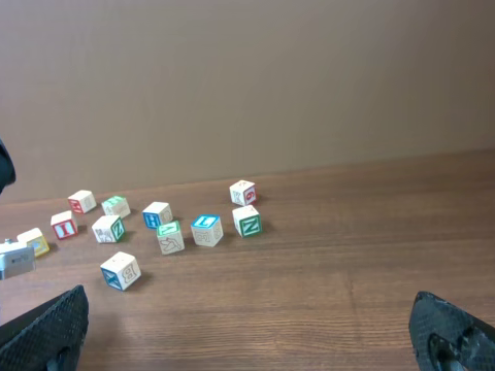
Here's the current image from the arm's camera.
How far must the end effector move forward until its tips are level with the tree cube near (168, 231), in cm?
The approach depth from the fingertips to the tree cube near (168, 231) is about 30.5 centimeters.
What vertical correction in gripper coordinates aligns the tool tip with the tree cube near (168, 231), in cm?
The TCP, moving up or down in the end effector's frame to center on the tree cube near (168, 231), needs to go 16.9 centimeters down.
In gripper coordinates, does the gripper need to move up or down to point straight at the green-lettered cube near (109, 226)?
In the tool frame, pointing straight at the green-lettered cube near (109, 226) requires the gripper to move down.
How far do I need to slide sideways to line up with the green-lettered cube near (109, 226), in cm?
The TCP must translate sideways to align with the green-lettered cube near (109, 226), by 20.4 centimeters left.
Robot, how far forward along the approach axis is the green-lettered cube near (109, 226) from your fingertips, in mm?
The approach-axis offset between the TCP and the green-lettered cube near (109, 226) is 339 millimeters.
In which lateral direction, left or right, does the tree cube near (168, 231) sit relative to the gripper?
The tree cube near (168, 231) lies to the gripper's left.
